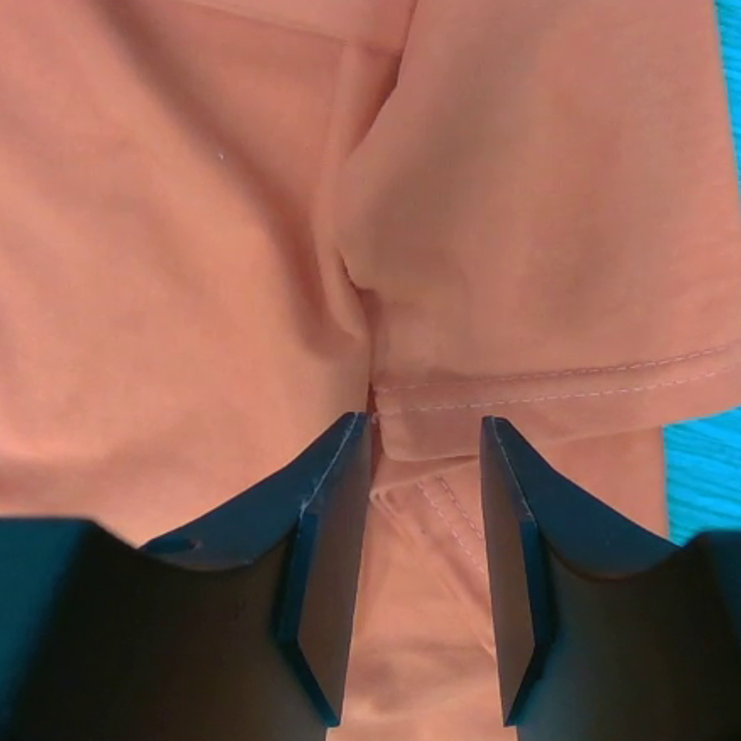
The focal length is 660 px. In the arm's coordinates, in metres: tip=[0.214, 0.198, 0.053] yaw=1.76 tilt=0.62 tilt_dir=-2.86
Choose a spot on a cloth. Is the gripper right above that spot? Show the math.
Cloth: pixel (225, 200)
Going straight down, the gripper lands at: (432, 381)
Error right in the picture ≈ -0.056 m
Error up in the picture ≈ 0.050 m
Picture right, in the arm's axes = (cos(yaw), sin(yaw)) = (cos(1.76), sin(1.76)) = (-0.188, 0.982)
Picture up, in the arm's axes = (-sin(yaw), cos(yaw)) = (-0.982, -0.188)
Move = error right × picture right + error up × picture up = -0.056 × (-0.188, 0.982) + 0.050 × (-0.982, -0.188) = (-0.039, -0.064) m
Goal = tip + move = (0.214, 0.198) + (-0.039, -0.064) = (0.175, 0.134) m
Length of the move = √((-0.039)² + (-0.064)²) = 0.075 m
Lined up (within 0.02 m)? 0.075 ≥ 0.02, so no
